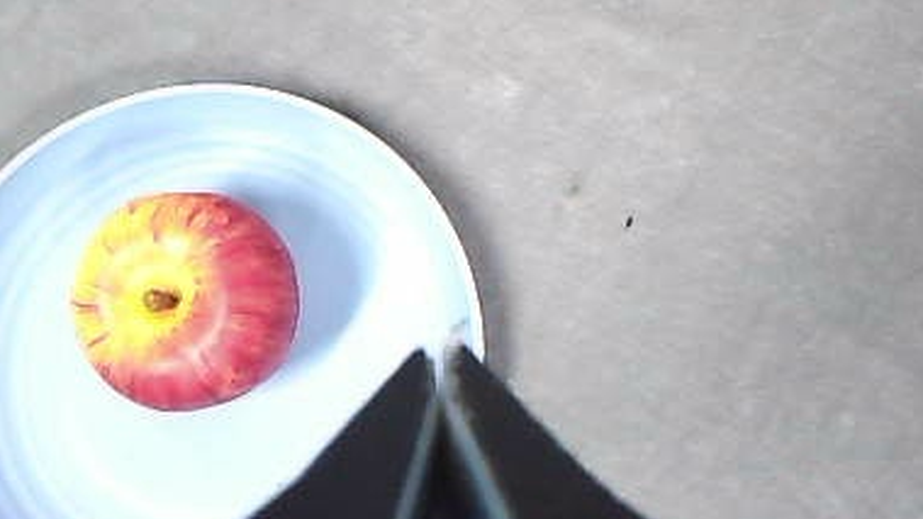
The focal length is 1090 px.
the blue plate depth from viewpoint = 39.0 cm
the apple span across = 7.4 cm
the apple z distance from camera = 35.3 cm
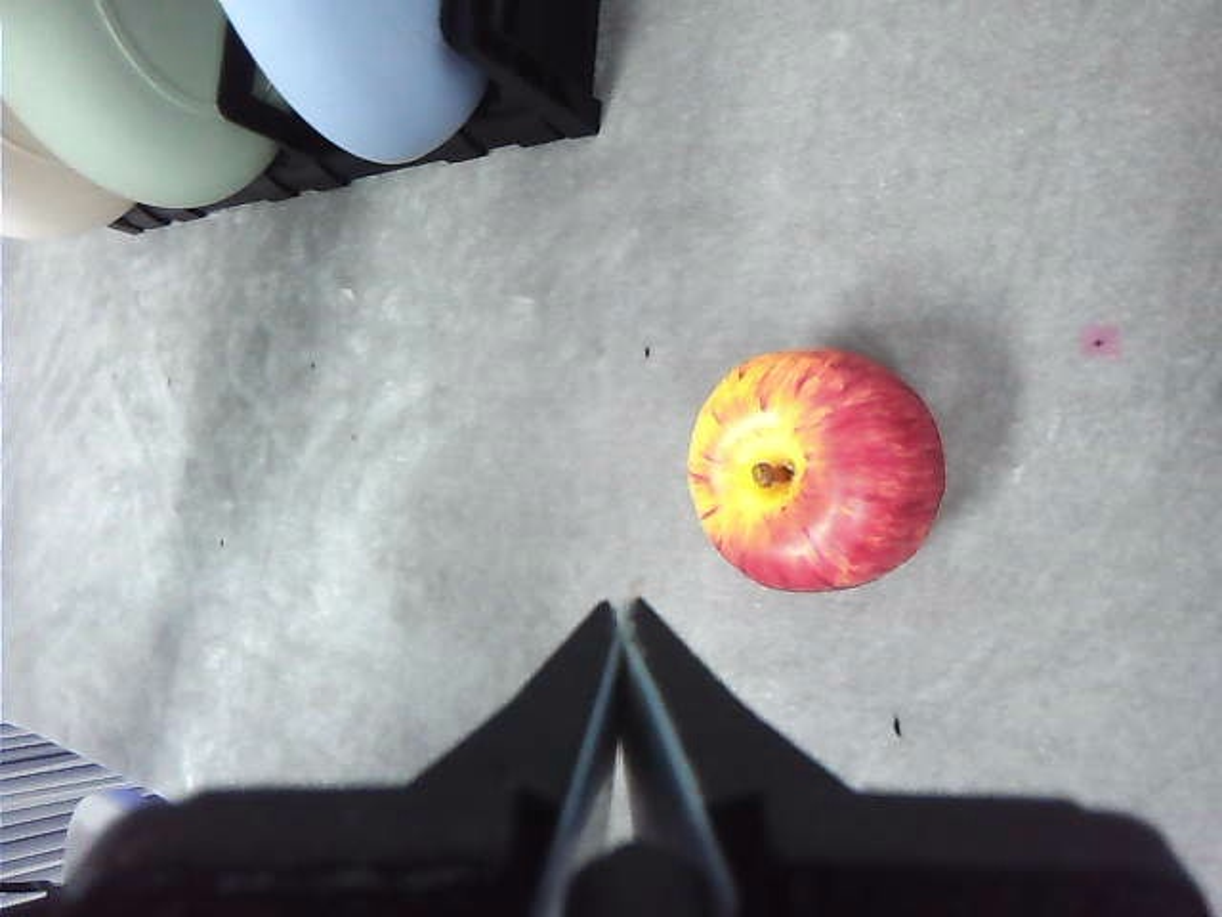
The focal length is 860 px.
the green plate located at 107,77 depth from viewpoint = 35.0 cm
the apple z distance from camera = 23.5 cm
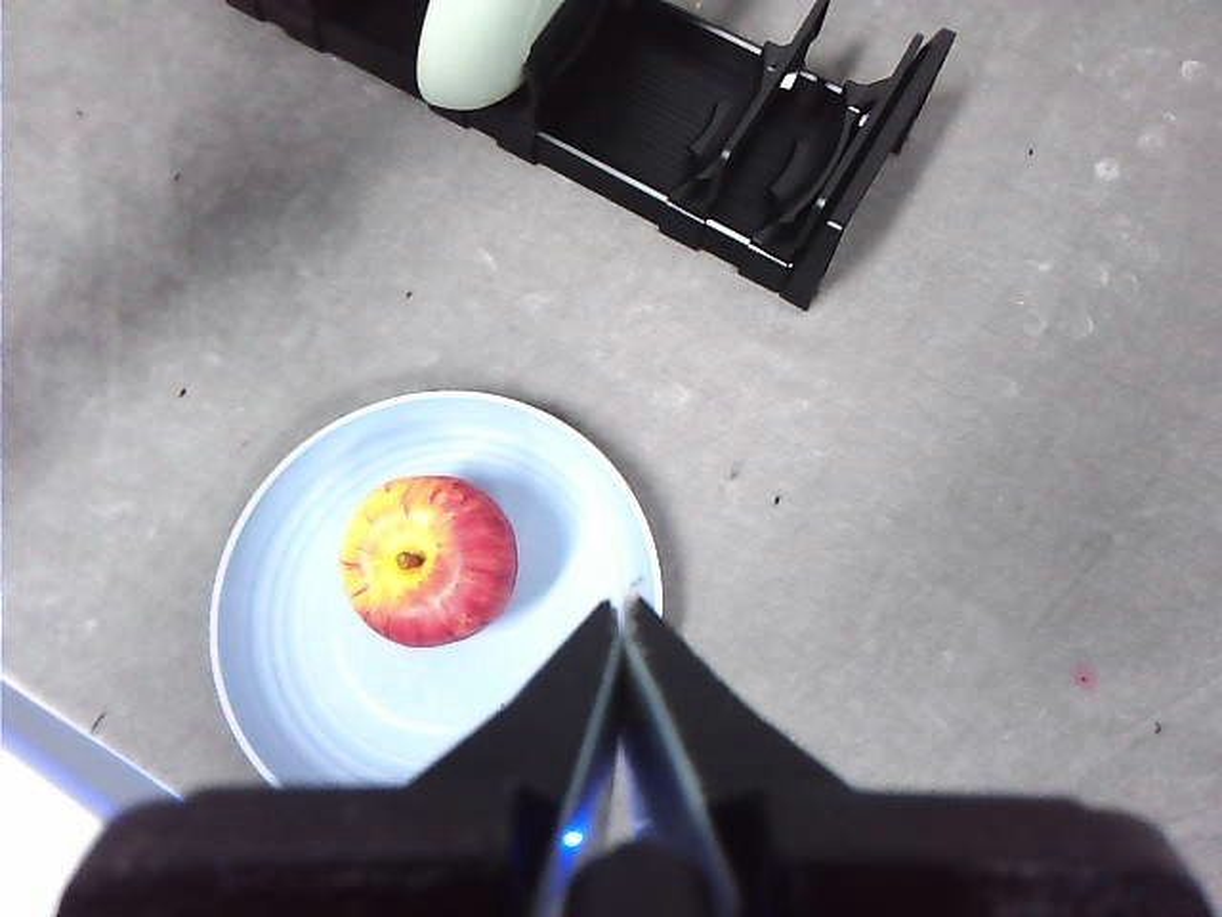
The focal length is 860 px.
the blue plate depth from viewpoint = 39.1 cm
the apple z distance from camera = 35.6 cm
